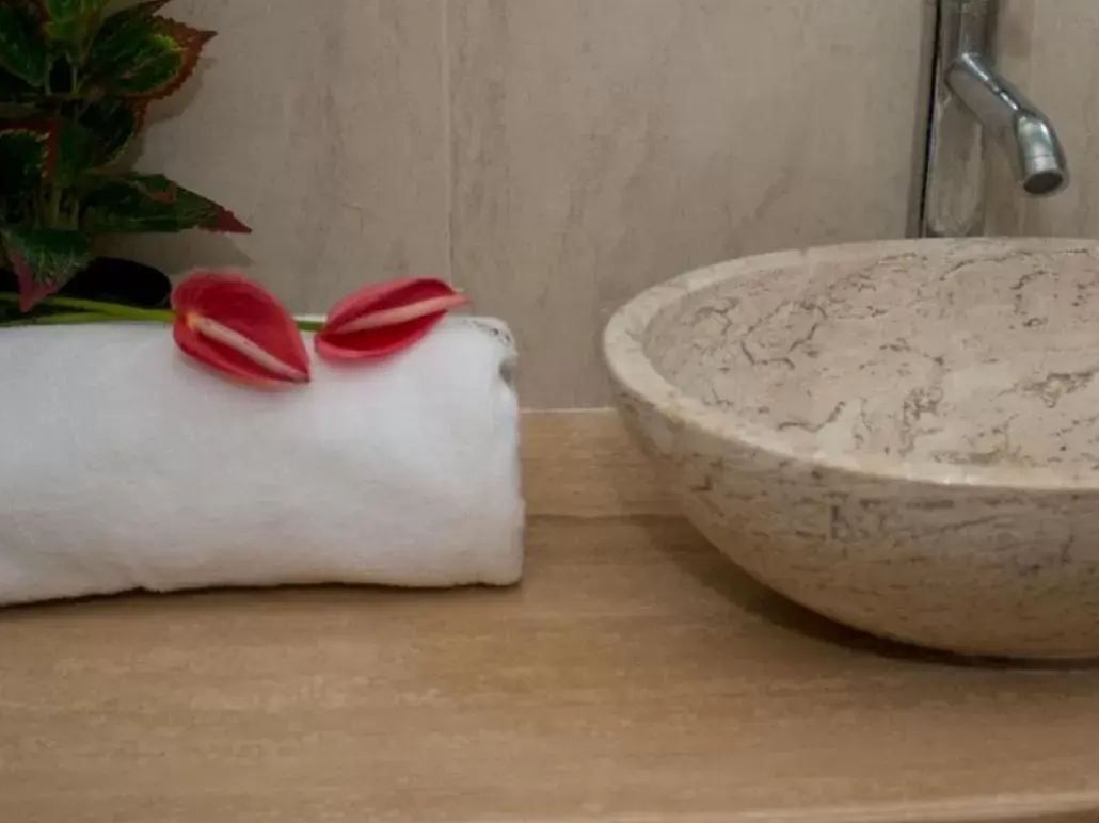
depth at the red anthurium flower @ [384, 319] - 56.1 in
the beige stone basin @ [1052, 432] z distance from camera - 60.2 in
